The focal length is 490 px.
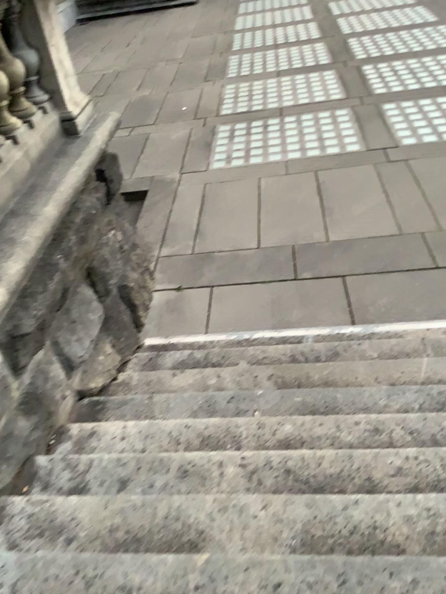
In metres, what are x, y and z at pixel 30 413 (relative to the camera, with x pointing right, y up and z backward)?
(-1.02, -0.65, -2.61)

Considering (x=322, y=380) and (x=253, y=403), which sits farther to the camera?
(x=322, y=380)

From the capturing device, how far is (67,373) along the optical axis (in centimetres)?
311

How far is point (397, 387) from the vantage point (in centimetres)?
305

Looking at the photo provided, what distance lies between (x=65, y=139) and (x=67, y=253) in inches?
38.6

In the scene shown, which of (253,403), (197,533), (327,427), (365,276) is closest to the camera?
(197,533)

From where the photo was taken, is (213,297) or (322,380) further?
(213,297)

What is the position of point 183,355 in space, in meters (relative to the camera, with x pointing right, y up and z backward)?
(-0.31, -0.53, -4.03)

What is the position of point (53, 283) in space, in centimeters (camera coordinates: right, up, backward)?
(-97, 4, -283)

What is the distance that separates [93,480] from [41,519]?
0.31m

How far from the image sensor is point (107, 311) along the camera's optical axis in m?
3.75

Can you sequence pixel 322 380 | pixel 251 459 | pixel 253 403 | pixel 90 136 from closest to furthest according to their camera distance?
1. pixel 251 459
2. pixel 253 403
3. pixel 322 380
4. pixel 90 136

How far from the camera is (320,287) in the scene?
471 cm

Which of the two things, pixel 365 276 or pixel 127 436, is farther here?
pixel 365 276

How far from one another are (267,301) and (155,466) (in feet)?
8.02

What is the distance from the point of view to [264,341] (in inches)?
162

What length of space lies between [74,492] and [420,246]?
13.1 feet

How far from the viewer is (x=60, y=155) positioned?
131 inches

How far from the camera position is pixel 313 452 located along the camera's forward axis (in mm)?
2486

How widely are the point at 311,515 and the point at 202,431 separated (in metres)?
0.87

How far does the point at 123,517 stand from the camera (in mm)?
2146

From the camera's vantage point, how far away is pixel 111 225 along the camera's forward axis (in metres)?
3.89

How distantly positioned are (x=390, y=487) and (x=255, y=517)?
62 centimetres
